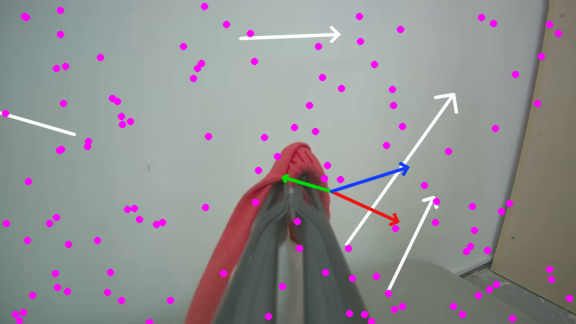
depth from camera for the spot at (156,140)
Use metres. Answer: 0.419 metres.
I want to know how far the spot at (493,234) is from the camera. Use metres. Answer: 0.983 metres.
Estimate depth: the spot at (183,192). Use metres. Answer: 0.455 metres.
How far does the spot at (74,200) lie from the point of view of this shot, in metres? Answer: 0.384 metres.
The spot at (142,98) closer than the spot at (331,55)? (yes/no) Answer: Yes.
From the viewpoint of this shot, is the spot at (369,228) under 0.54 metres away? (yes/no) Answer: No.
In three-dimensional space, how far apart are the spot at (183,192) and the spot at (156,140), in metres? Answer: 0.116 metres.
